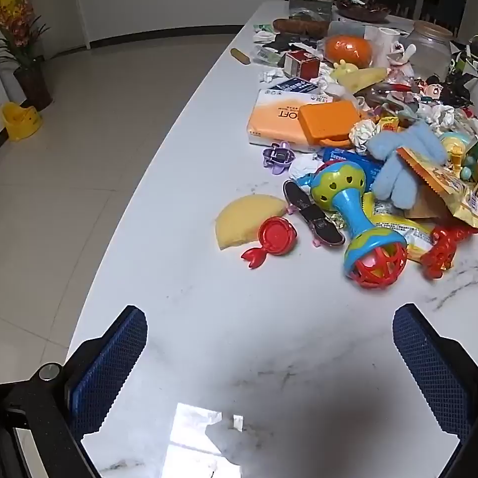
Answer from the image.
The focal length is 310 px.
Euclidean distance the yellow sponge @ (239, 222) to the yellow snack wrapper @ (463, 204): 23.7 cm
